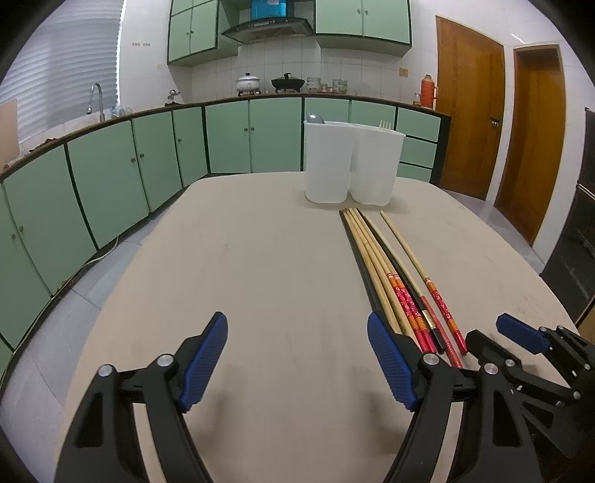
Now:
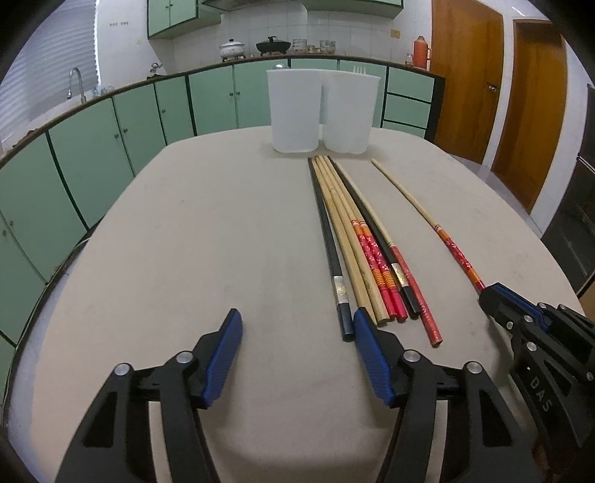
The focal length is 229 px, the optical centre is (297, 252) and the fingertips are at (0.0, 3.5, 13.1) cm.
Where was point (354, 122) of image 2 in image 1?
[380, 176]
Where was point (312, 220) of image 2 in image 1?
[352, 273]
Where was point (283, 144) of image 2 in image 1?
[316, 196]
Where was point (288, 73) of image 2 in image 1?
[324, 129]
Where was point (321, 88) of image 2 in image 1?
[353, 144]
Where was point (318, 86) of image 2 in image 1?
[351, 142]
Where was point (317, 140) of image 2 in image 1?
[346, 192]
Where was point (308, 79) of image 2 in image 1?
[343, 136]
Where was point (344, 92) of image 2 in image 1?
[373, 148]
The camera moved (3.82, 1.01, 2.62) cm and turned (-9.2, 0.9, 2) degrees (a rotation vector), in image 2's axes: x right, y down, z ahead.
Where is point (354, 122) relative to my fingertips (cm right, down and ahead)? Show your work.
Match in image 1: (380, 176)
Lens distortion: large, but it has little effect on this depth
Without the rotation = (380, 176) rotated by (9.2, -0.9, -2) degrees = (378, 130)
Disparity in x = 378 - 354 = 24 px
Pixels from centre = 378 - 297 = 81 px
Depth = (focal length * move right - pixels from centre * move ahead) / disparity = (229 * 3.82 - 81 * 2.62) / 24 = (874.78 - 212.22) / 24 = 662.56 / 24 = 27.6 cm
Right of the camera ~ 8.0 cm
Down from the camera ~ -18.3 cm
From the fingertips = (right, down, depth) - fingertips = (8.0, -18.3, 27.6) - (0.0, 3.5, 13.1) = (8.0, -21.8, 14.5) cm
Between the fingers? no
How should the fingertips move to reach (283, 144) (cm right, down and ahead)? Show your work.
Match in image 1: (316, 196)
Lens distortion: too large to triangulate
Depth ~ 29.2 cm
Right of the camera ~ -2.0 cm
Down from the camera ~ -15.1 cm
From the fingertips = (right, down, depth) - fingertips = (-2.0, -15.1, 29.2) - (0.0, 3.5, 13.1) = (-2.0, -18.6, 16.1) cm
Between the fingers? no
